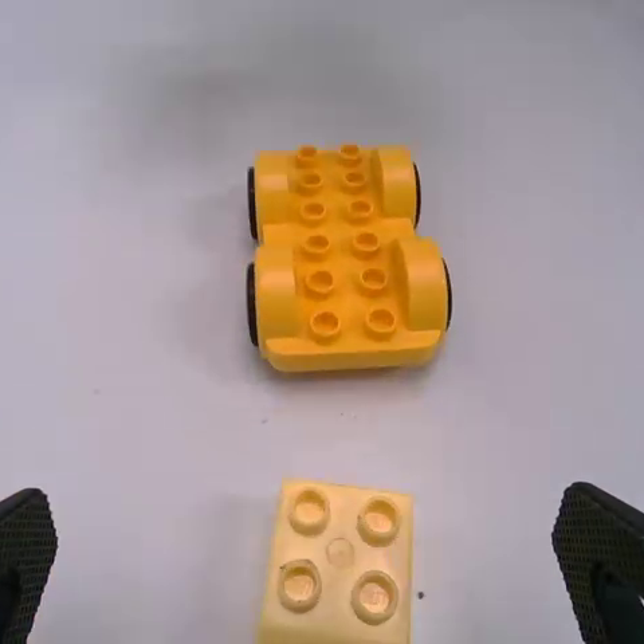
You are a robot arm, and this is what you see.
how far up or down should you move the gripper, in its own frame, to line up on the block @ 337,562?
Down 1.0 inches

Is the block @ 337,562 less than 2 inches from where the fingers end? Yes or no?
Yes

